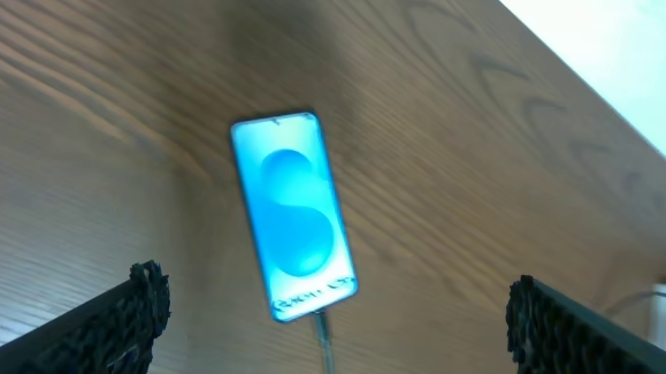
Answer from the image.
Operator: What gripper opening do I need for the phone? Give it in m. Answer in JSON.
Robot: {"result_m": 0.073}
Operator: Can you estimate how long the phone is? Give it in m. Answer in JSON.
Robot: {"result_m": 0.157}
Operator: The phone — depth? Give it in m. Answer in JSON.
Robot: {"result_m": 0.295}
